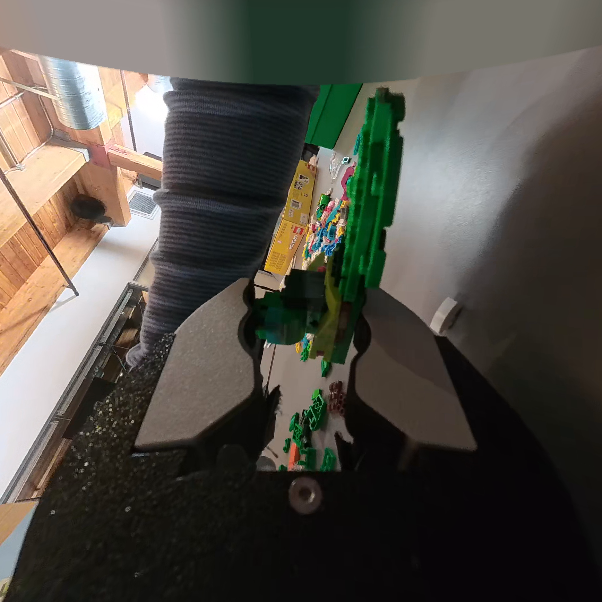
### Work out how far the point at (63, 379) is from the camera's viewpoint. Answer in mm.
approximately 3293 millimetres

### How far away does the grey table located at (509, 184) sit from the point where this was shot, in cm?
approximately 12.3 centimetres

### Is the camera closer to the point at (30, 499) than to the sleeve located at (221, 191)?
no

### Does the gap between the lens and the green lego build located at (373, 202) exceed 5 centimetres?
yes

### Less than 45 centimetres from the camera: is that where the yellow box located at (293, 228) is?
no

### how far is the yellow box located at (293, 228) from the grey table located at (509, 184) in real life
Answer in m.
approximately 0.546 metres

